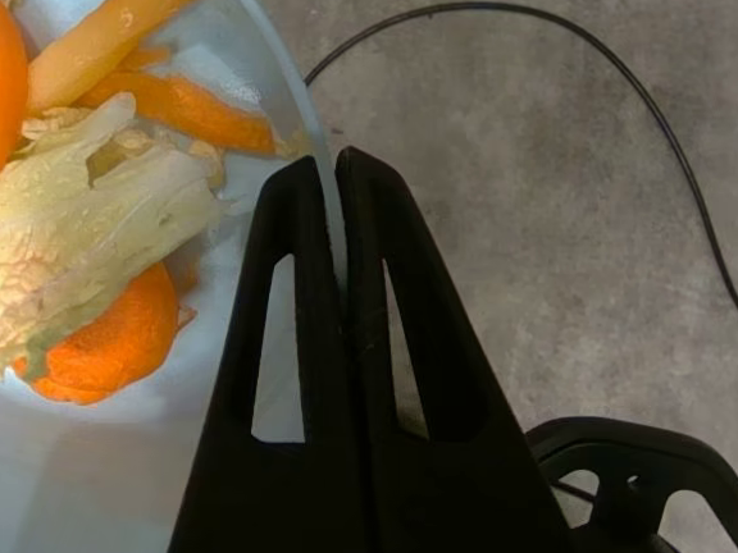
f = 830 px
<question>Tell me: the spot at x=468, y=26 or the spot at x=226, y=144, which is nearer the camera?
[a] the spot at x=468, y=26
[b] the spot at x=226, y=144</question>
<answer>[b]</answer>
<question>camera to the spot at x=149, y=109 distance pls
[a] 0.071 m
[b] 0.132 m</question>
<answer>[b]</answer>
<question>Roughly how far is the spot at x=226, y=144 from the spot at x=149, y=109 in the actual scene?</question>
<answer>0.014 m</answer>
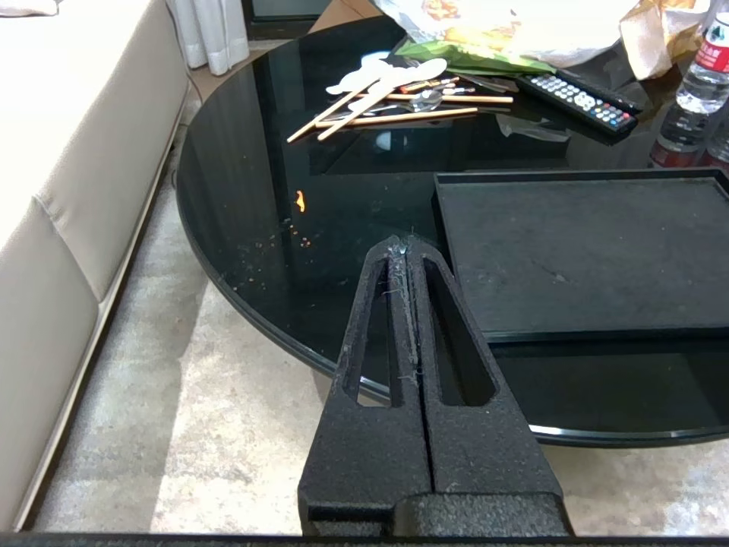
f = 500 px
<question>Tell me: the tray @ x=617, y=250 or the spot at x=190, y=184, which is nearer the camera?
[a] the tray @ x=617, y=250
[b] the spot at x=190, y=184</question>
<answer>[a]</answer>
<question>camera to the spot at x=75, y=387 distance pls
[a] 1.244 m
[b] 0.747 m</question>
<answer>[b]</answer>
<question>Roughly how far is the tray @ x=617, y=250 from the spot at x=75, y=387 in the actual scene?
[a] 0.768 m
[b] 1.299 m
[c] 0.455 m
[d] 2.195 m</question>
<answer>[a]</answer>
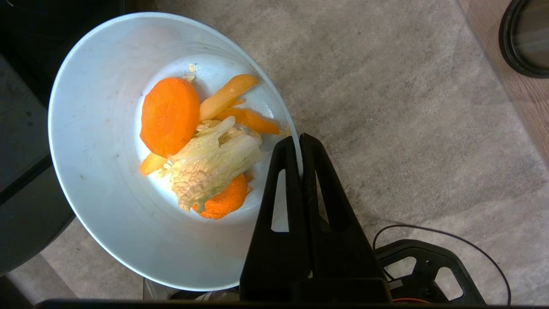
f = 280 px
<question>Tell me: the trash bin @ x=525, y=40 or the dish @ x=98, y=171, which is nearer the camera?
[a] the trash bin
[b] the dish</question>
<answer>[b]</answer>
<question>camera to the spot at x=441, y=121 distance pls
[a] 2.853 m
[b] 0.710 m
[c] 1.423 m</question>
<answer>[b]</answer>
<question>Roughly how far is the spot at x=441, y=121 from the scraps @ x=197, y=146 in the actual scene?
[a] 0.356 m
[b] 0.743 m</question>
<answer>[b]</answer>
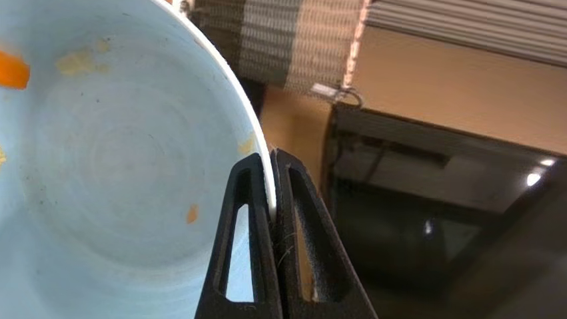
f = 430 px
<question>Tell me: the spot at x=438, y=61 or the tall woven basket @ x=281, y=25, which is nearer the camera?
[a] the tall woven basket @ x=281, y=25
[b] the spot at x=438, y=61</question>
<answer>[a]</answer>
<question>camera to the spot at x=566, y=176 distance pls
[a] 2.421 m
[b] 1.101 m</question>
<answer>[b]</answer>
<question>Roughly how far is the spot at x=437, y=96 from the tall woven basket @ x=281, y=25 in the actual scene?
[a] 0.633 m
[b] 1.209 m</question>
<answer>[a]</answer>
